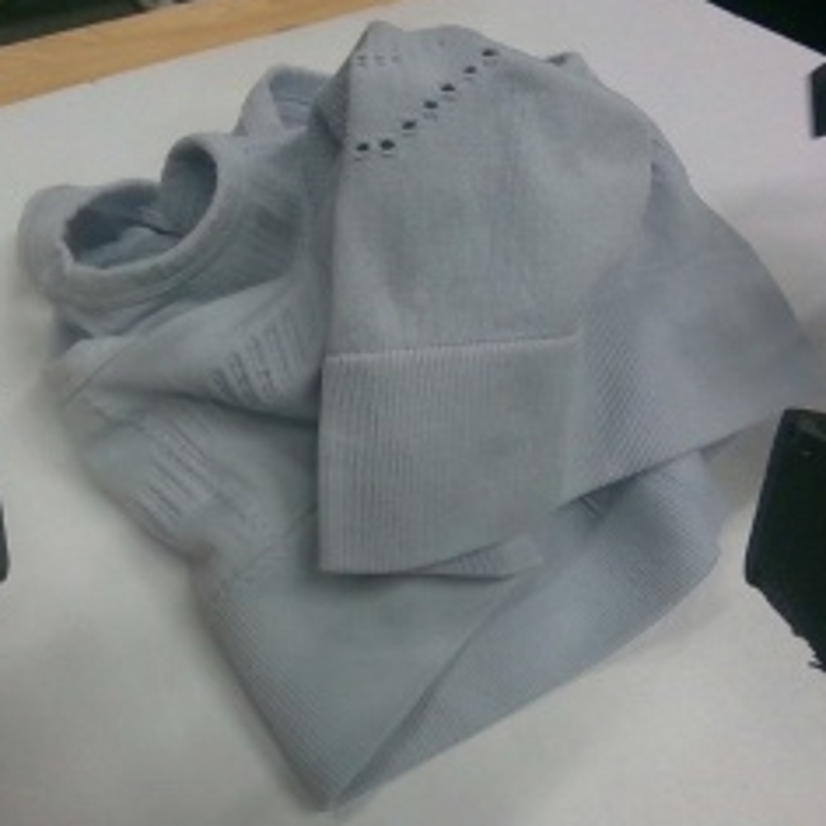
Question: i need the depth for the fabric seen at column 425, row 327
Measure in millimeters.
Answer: 187

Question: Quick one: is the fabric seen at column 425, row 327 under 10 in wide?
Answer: yes

